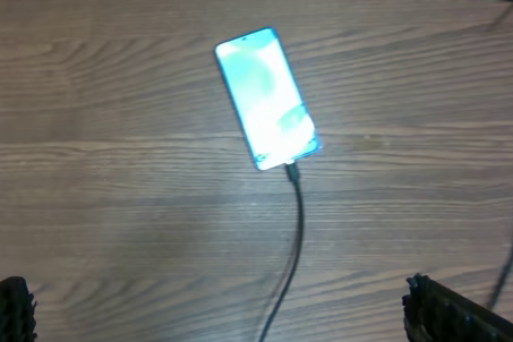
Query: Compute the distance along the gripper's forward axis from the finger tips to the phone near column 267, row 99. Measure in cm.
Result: 34.4 centimeters.
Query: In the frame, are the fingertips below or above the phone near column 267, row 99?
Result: Below.
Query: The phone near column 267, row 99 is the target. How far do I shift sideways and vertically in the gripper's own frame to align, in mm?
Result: 67 millimeters to the right, 41 millimeters down.
